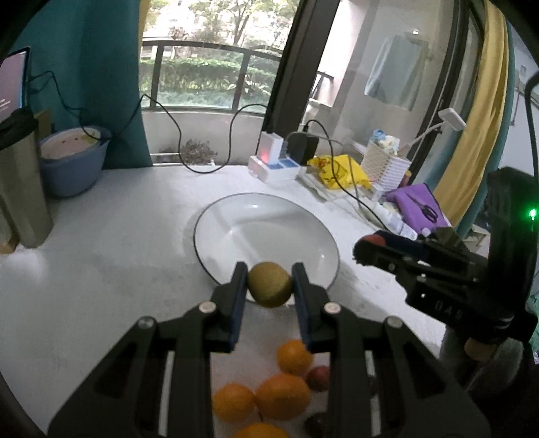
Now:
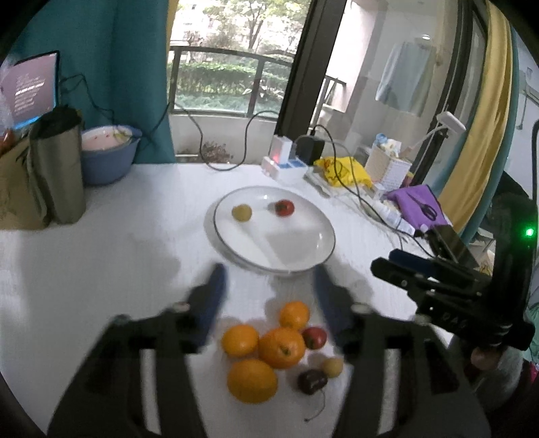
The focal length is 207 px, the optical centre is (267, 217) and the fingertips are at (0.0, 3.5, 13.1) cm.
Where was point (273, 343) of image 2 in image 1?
[270, 393]
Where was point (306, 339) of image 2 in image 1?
[311, 382]
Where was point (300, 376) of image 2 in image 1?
[307, 422]
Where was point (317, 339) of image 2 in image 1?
[324, 380]
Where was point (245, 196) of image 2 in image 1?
[231, 205]
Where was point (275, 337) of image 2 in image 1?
[271, 387]
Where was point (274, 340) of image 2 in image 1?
[271, 391]
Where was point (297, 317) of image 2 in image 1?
[298, 361]
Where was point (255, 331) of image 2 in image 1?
[245, 388]
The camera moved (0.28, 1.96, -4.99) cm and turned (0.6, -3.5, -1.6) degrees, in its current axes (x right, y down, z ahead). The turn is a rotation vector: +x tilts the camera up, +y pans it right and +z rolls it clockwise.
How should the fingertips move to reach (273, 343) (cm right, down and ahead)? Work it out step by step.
In image 1: (270, 393)
Lens distortion: too large to triangulate
Estimated depth ≈ 15.4 cm
Right of the camera ≈ 0.5 cm
Down from the camera ≈ 10.7 cm
Offset = (right, down, depth) - fingertips = (0.5, 10.7, 15.4) - (0.0, 3.5, 13.1) = (0.5, 7.2, 2.3) cm
Between the fingers? no
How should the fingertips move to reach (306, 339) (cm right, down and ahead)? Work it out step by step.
In image 1: (311, 382)
Lens distortion: too large to triangulate
Estimated depth ≈ 17.7 cm
Right of the camera ≈ 3.8 cm
Down from the camera ≈ 12.0 cm
Offset = (right, down, depth) - fingertips = (3.8, 12.0, 17.7) - (0.0, 3.5, 13.1) = (3.8, 8.5, 4.6) cm
Between the fingers? no
